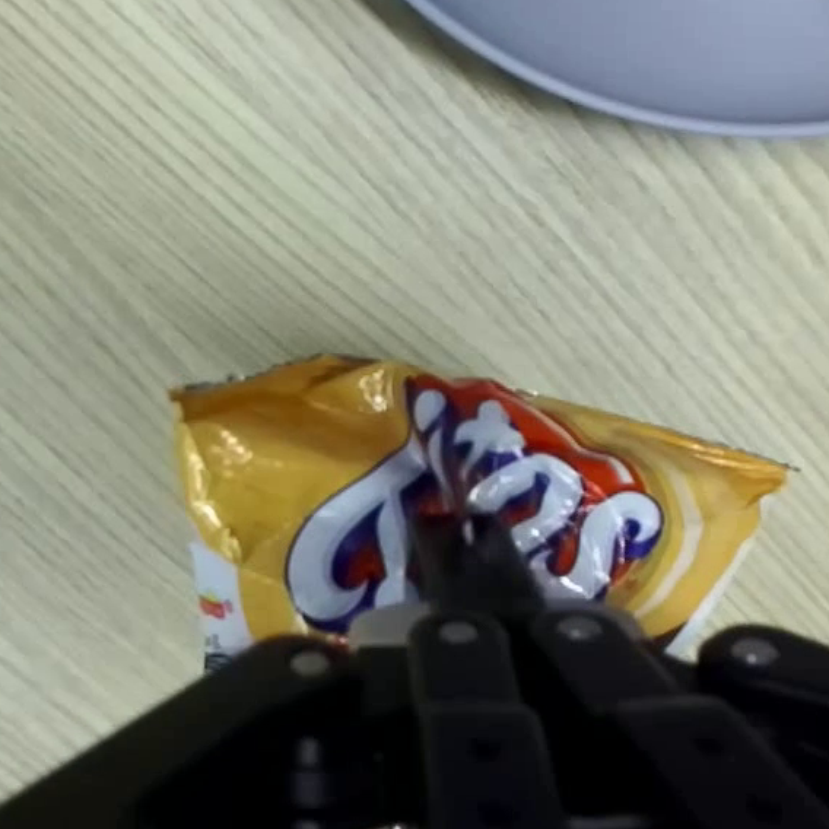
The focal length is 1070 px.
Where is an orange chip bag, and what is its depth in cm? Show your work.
Location: (336, 442)
Opposite edges: (189, 514), (770, 492)
Span in the image = √((770 − 189)² + (514 − 492)²) = 581 px
Physical span ≈ 9.7 cm
Distance = focal length × physical span ÷ span in the image = 1070 × 9.7 ÷ 581 = 17.9 cm
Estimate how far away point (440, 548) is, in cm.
15.5
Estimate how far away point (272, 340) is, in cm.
25.9
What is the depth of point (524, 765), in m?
0.096
